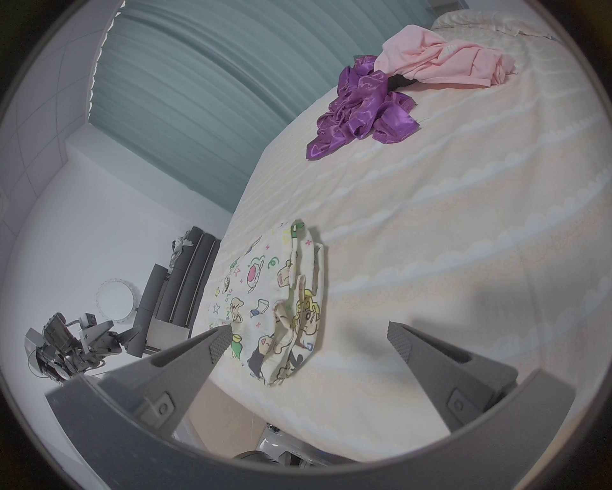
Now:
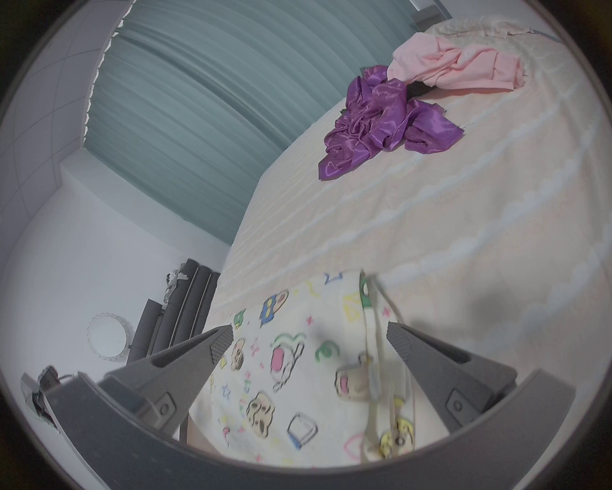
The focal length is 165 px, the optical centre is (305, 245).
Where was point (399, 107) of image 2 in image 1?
[376, 99]
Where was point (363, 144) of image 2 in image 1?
[341, 132]
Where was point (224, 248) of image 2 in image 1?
[228, 216]
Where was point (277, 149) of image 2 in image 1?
[282, 122]
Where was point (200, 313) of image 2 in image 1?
[203, 277]
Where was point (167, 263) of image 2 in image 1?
[173, 230]
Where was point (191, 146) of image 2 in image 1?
[197, 118]
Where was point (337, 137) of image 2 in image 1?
[327, 121]
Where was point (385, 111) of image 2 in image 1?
[364, 102]
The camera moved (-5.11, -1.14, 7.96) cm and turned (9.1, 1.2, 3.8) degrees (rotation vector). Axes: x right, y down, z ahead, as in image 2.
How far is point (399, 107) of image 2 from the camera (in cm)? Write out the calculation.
In image 1: (376, 99)
Lens distortion: too large to triangulate
Depth ≈ 21.9 cm
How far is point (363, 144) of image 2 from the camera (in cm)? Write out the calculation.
In image 1: (341, 132)
Lens distortion: too large to triangulate
Depth ≈ 26.6 cm
